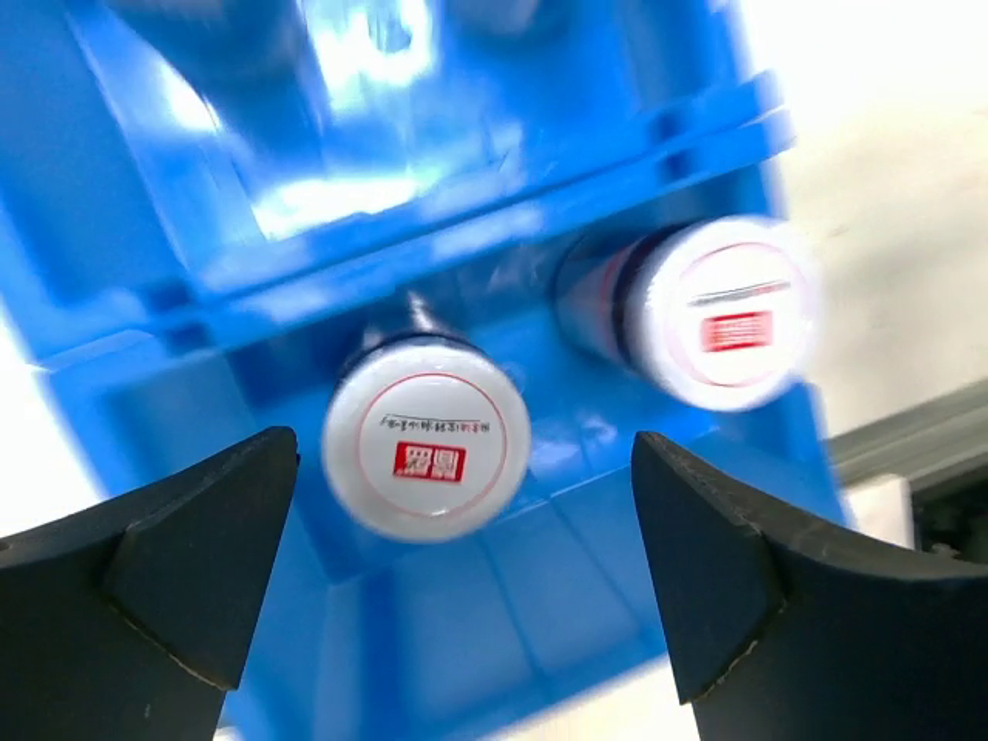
Operator: Is the gap between the fingertips and the blue bin near (207, 230) smaller than 8cm? Answer yes or no.
Robot: No
Operator: Would a 10cm advance of the TCP along its approach vector fall short of the white-lidded jar near (707, 307)? Answer yes or no.
Robot: No
Operator: Looking at the image, is the white-lidded jar near (707, 307) situated on the gripper's left or right?
Robot: I'm going with right.
